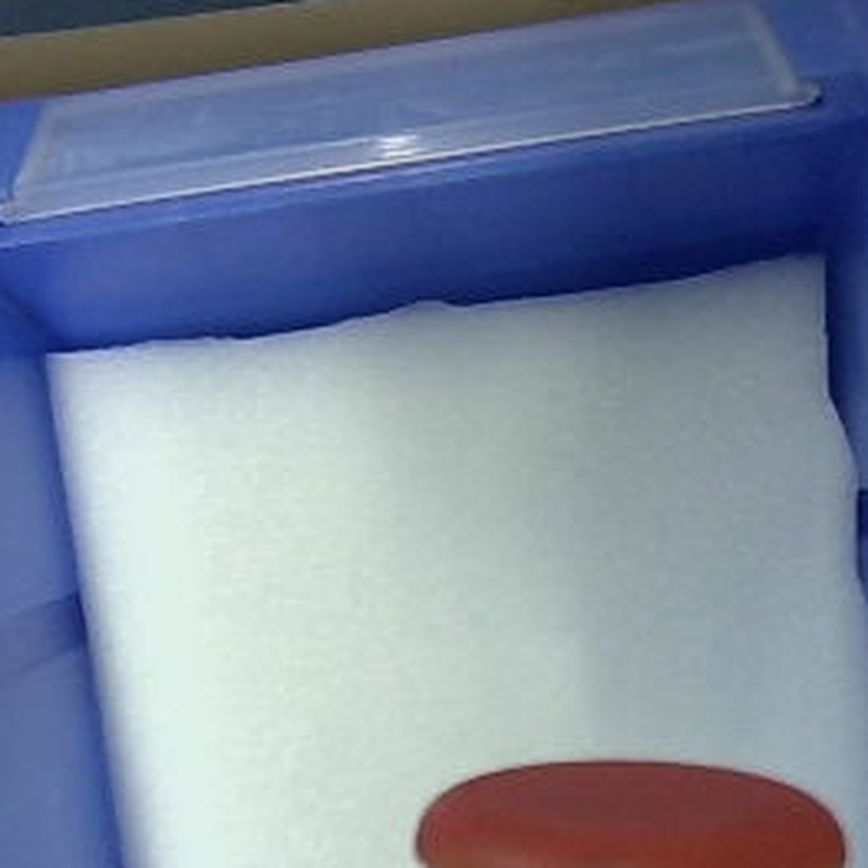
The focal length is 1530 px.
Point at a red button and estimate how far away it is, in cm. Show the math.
Position in the image: (608, 859)
Edge pixels: (424, 859), (843, 859)
Apparent span = 843 - 424 = 419 px
True span ≈ 3.8 cm
Depth = focal length * true span / apparent span = 1530 * 3.8 / 419 = 13.9 cm
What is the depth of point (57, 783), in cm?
31.5
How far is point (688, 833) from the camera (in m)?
0.133
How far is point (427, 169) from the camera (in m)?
0.292
